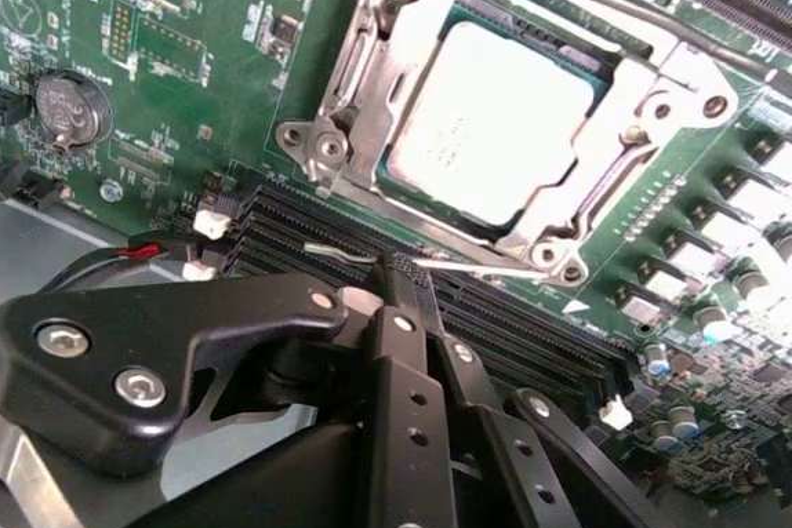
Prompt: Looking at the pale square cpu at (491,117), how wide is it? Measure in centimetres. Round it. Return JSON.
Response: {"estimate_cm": 4}

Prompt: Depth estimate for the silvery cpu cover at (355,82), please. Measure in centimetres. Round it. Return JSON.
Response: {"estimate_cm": 14}

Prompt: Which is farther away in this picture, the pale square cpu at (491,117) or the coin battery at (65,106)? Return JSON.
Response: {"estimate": "coin battery"}

